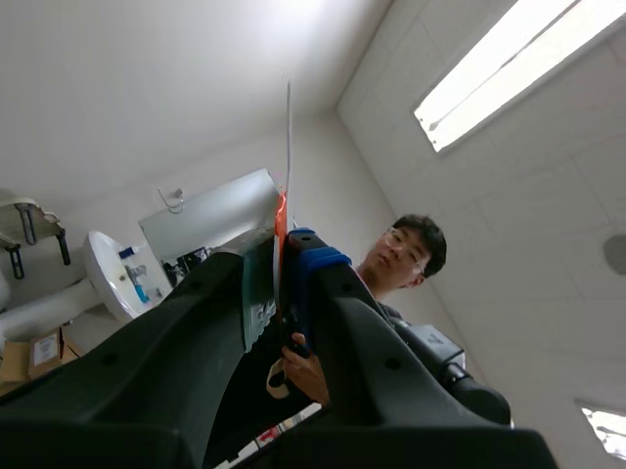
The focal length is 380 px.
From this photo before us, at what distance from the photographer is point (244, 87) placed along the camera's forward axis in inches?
73.18

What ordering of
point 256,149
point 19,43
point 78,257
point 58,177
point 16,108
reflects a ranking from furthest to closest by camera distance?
point 256,149, point 78,257, point 58,177, point 16,108, point 19,43

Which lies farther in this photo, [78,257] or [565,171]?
[78,257]

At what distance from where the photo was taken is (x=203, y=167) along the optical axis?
7.932 ft

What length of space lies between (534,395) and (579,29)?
1939 millimetres

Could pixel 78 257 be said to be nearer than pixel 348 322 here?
No

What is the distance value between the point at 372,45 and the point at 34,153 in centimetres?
164.7

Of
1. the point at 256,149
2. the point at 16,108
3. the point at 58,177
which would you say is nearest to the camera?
the point at 16,108

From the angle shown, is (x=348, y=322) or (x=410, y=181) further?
(x=410, y=181)

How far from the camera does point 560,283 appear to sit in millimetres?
1656

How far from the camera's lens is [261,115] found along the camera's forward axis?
7.291 feet

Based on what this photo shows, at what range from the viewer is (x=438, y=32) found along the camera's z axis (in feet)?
5.17

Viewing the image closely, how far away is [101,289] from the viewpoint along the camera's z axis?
6.314 feet

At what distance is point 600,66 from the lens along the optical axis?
1.13 m

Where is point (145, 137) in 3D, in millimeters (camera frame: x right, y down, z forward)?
(-854, -468, 1870)

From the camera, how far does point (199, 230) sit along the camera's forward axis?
260.0 cm

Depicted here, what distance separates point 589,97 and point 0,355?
2.45 metres

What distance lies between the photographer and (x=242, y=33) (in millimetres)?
1497

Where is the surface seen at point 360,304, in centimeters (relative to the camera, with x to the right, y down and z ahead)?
(0.9, 1.6, 8.3)

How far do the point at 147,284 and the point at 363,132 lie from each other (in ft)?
5.42

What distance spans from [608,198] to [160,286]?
228.0 cm

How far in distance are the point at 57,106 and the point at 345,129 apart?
1.71 m

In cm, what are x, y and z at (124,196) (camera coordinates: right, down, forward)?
(-117.2, -21.4, 229.3)
